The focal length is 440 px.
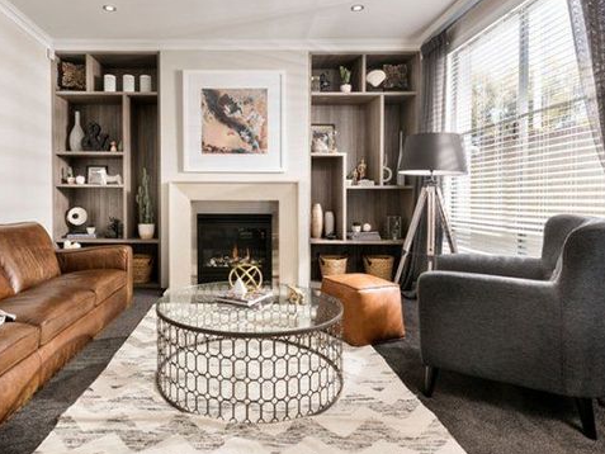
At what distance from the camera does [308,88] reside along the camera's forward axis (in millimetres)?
4550

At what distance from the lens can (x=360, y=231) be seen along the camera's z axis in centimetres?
492

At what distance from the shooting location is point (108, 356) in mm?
2494

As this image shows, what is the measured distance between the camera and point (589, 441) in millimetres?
1910

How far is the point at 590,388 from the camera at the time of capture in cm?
193

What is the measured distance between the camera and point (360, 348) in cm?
287

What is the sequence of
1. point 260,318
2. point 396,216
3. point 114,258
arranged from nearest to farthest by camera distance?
point 260,318 < point 114,258 < point 396,216

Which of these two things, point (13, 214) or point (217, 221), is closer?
point (13, 214)

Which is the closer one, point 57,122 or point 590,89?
point 590,89

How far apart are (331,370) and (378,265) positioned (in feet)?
7.97

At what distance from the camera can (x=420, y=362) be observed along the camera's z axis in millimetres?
2688

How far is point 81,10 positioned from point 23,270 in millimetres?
2267

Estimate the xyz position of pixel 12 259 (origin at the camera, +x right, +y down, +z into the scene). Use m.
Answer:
(-2.01, 0.22, 2.77)

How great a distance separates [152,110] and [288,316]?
3480mm

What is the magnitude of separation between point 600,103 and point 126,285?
3.29 m

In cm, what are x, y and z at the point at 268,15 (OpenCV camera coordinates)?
(-31, -185, 380)

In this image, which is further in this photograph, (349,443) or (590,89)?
(590,89)

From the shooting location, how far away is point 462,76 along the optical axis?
408cm

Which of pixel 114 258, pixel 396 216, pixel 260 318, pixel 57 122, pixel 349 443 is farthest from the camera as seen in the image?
pixel 396 216

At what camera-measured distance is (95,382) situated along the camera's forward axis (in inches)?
83.2

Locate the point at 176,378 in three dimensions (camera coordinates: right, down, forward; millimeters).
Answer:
(-612, 732, 2061)

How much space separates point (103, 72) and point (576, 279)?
4.74 m

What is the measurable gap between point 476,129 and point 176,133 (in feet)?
9.05
